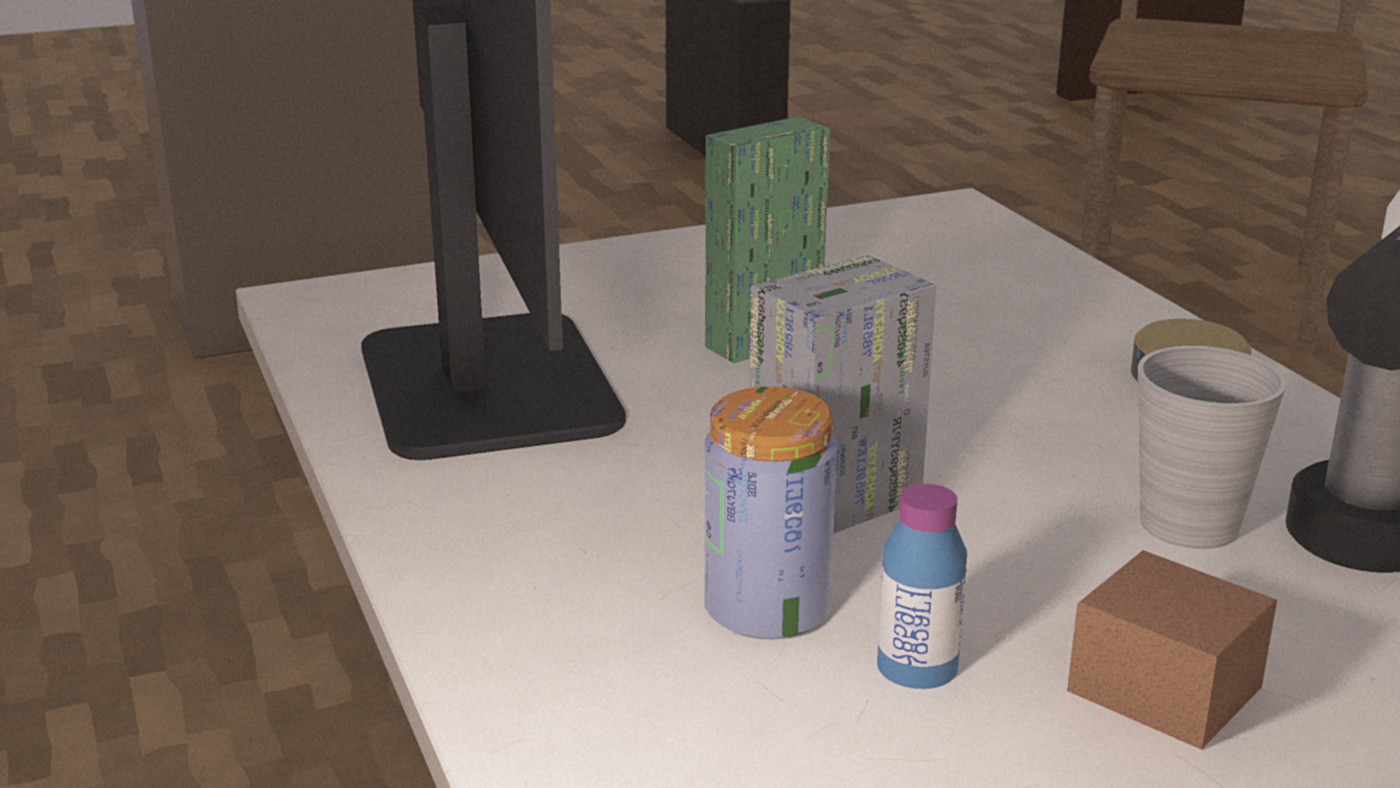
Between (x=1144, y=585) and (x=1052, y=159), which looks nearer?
(x=1144, y=585)

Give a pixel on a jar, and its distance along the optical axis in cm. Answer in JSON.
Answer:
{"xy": [769, 512], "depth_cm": 91.3}

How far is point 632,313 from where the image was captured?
139.0 cm

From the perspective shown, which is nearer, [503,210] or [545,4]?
[545,4]

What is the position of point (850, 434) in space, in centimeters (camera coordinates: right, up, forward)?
(9.3, -2.5, 104.0)

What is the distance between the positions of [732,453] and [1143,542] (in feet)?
1.00

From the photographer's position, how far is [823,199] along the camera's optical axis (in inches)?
50.87

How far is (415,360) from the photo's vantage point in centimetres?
127.9

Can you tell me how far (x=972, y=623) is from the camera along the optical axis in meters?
0.97

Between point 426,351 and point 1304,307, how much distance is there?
198.3cm

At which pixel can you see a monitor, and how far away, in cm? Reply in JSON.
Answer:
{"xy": [517, 208], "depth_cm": 101.4}

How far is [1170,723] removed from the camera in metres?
0.87

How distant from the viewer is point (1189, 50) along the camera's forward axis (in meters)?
2.90

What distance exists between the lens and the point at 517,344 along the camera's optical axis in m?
1.31

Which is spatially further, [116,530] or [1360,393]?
[116,530]

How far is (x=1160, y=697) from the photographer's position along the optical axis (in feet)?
2.86

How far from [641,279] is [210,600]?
3.201 feet

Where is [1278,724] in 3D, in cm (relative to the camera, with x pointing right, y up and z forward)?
(30.5, -17.4, 88.5)

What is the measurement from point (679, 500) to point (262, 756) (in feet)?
3.14
